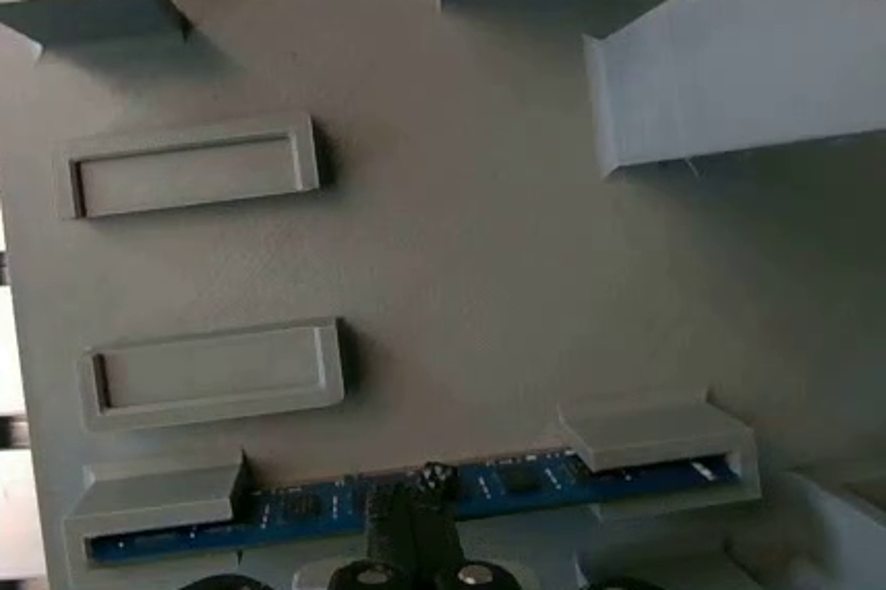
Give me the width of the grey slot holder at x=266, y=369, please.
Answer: 1.9 cm
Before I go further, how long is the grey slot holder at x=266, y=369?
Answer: 5.7 cm
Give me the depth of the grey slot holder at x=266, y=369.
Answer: 18.2 cm
